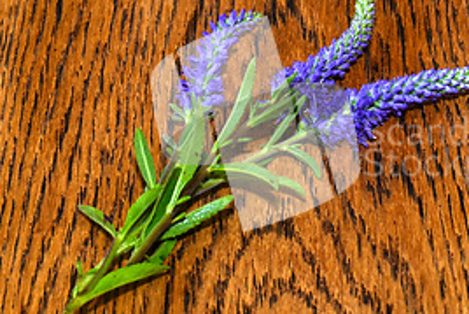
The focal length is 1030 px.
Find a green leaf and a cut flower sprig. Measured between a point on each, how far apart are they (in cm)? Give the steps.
Green leaf: at (118, 281), depth ≈ 36.6 cm
Cut flower sprig: at (245, 123), depth ≈ 39.2 cm
Difference across the image ≈ 7.0 cm
Depth difference = 39.2 - 36.6 = 2.6 cm
Total distance = sqrt(difference across the image^2 + depth difference^2) = sqrt(7.0^2 + 2.6^2) = 7.5 cm
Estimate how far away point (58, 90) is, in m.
0.419
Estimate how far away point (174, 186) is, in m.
0.378
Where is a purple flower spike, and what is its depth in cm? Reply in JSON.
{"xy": [429, 88], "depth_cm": 40.1}
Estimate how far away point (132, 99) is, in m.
0.417
